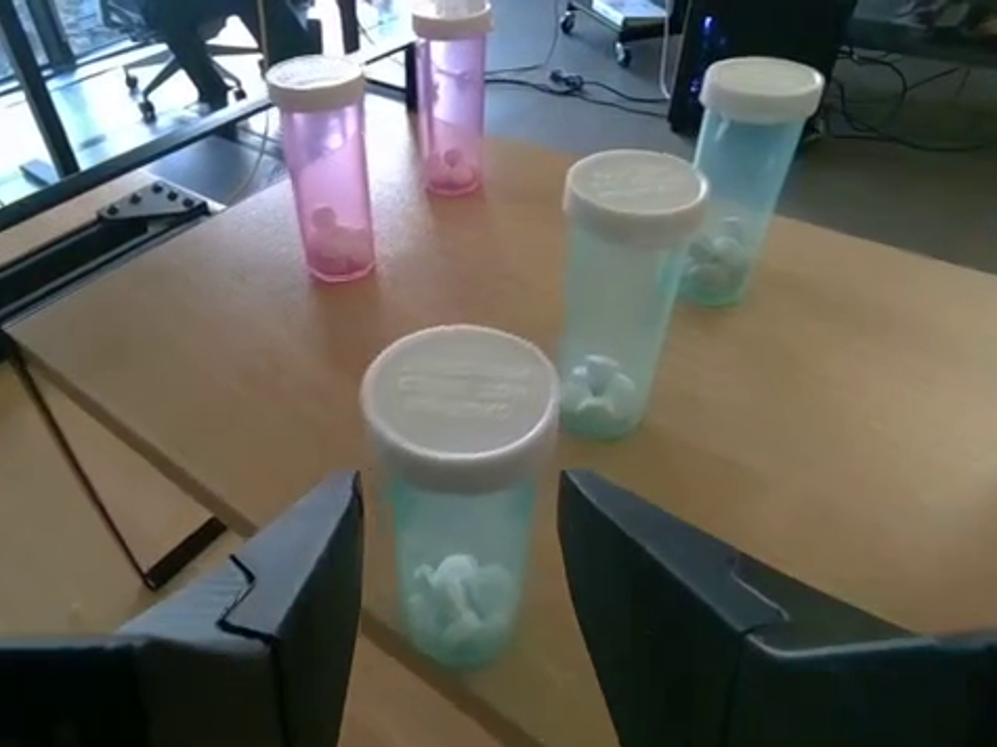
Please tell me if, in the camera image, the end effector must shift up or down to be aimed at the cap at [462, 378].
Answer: up
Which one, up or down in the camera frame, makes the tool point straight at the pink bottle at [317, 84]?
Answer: up
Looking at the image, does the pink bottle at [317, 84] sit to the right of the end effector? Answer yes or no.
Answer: no
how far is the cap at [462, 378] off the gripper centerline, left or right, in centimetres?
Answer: left 0.3 cm
